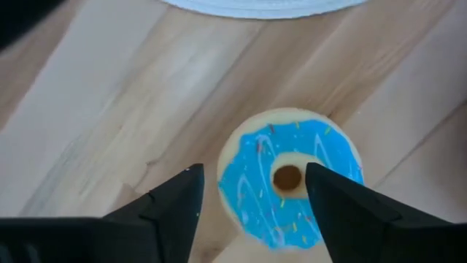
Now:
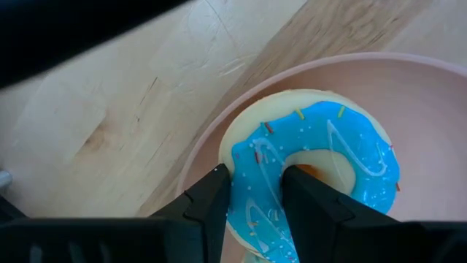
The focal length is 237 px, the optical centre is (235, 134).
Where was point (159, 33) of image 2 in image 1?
out of view
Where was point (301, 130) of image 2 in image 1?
moved
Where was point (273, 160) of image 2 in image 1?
moved
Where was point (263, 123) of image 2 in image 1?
moved
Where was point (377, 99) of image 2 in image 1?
out of view
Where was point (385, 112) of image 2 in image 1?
out of view
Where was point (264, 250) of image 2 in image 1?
moved
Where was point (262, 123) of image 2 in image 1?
moved
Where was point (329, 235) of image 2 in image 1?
on the gripper
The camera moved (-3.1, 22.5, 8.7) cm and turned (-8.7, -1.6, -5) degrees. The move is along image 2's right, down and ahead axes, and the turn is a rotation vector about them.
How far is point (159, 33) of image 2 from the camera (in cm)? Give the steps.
Match in image 1: out of view, so can't triangulate
Estimated depth ≈ 13.2 cm
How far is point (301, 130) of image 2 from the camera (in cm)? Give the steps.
Match in image 1: it moved, so can't triangulate
Estimated depth ≈ 9.2 cm
